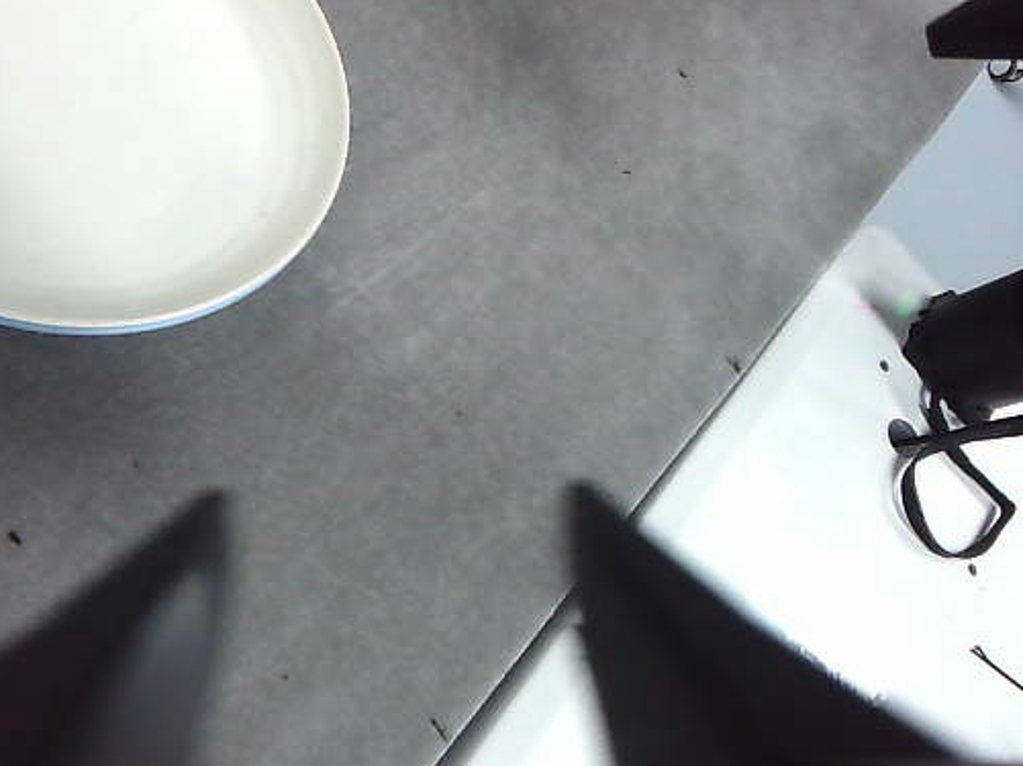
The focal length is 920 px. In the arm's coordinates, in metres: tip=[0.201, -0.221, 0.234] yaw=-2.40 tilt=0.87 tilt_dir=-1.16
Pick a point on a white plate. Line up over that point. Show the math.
White plate: pixel (33, 68)
Going straight down, the gripper lands at: (171, 652)
Offset right in the image ≈ -0.074 m
Offset up in the image ≈ 0.196 m
Image right, in the arm's axes = (cos(yaw), sin(yaw)) = (cos(-2.40), sin(-2.40)) = (-0.737, -0.675)
Image up, in the arm's axes = (-sin(yaw), cos(yaw)) = (0.675, -0.737)
Move = offset right * image right + offset up * image up = -0.074 * (-0.737, -0.675) + 0.196 * (0.675, -0.737) = (0.187, -0.095) m
Goal = tip + move = (0.201, -0.221) + (0.187, -0.095) = (0.388, -0.316) m
Length of the move = sqrt(0.187^2 + (-0.095)^2) = 0.210 m
Lined up before the move (within 0.02 m)? 0.210 >= 0.02, so no
